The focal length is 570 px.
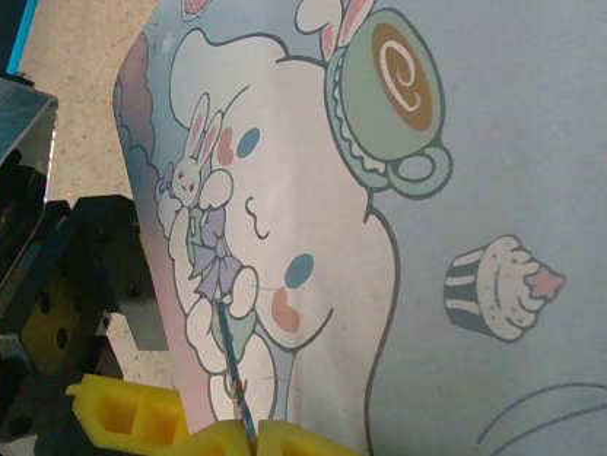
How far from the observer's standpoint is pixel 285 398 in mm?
106

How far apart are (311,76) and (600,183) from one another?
60mm

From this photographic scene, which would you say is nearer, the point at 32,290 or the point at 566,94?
the point at 566,94

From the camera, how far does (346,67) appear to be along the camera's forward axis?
0.362 ft

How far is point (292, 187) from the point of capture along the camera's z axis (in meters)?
0.115

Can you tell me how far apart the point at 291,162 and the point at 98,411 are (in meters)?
0.075

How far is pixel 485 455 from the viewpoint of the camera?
78 mm

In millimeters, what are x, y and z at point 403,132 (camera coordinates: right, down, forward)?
(17, -16, 98)

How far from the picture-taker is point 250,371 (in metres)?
0.114

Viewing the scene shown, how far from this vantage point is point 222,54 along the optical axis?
5.54 inches

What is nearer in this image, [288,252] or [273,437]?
[273,437]

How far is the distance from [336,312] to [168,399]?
6.0cm

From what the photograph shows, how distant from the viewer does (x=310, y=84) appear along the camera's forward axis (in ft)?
0.382

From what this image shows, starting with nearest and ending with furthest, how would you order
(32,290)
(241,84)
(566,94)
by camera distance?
(566,94), (241,84), (32,290)

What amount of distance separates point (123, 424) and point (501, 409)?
95mm

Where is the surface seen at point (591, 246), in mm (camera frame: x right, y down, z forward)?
(36, 2, 75)

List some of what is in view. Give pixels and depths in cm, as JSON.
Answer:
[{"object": "key", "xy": [232, 366], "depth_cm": 11.7}]

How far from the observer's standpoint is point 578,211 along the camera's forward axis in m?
0.076
